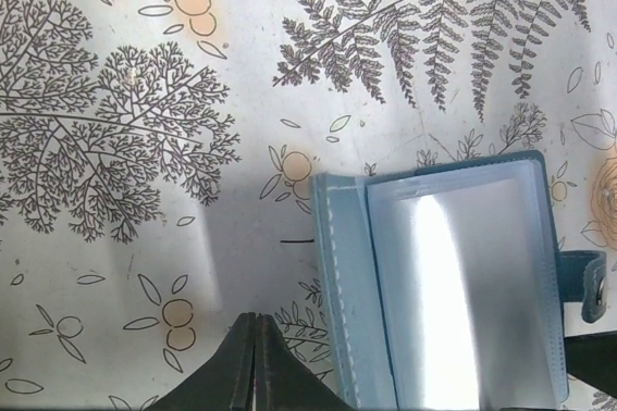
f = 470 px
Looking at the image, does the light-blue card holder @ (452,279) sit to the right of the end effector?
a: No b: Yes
b
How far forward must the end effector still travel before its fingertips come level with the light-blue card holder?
0.6 in
